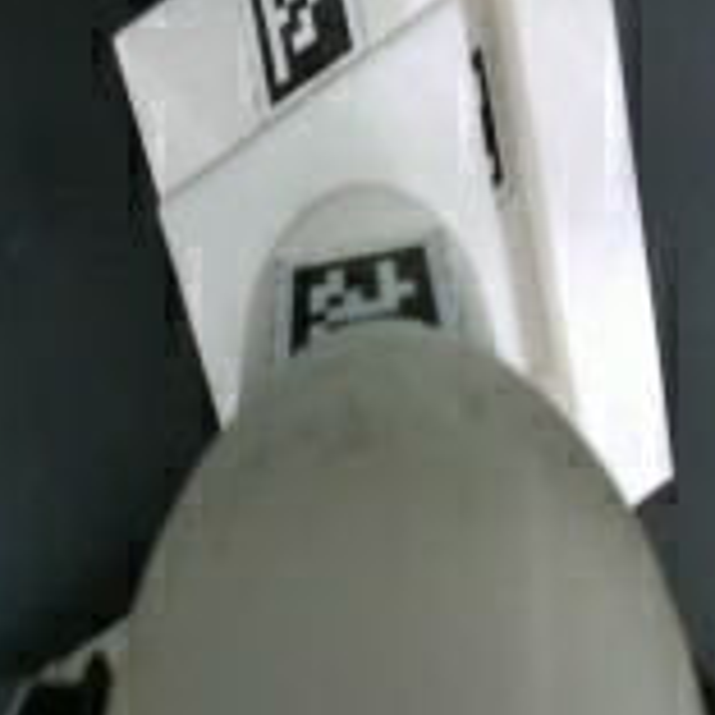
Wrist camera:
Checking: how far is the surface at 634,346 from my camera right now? ~6.9 inches
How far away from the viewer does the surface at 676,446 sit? ~8.4 inches
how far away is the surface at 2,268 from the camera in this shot ~7.5 inches
